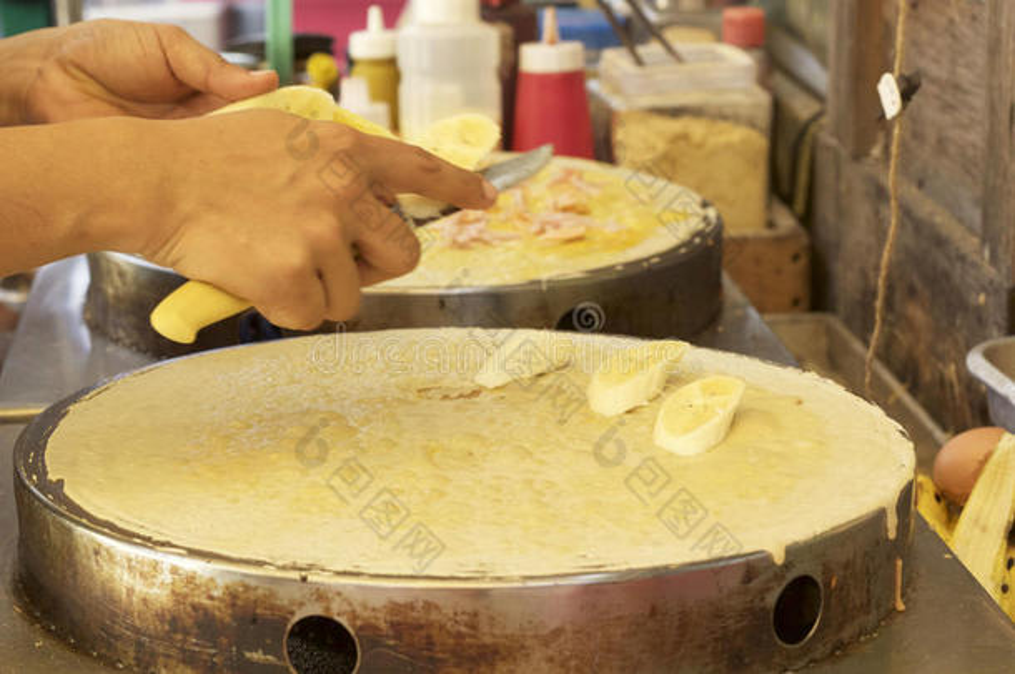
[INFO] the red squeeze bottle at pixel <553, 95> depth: 1503 mm.
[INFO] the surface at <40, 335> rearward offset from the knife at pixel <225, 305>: 330 mm.
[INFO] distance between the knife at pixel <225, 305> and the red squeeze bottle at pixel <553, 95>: 700 mm.
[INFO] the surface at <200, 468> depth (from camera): 847 mm.
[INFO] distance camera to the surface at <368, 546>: 778 mm.
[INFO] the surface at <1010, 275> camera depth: 1140 mm.
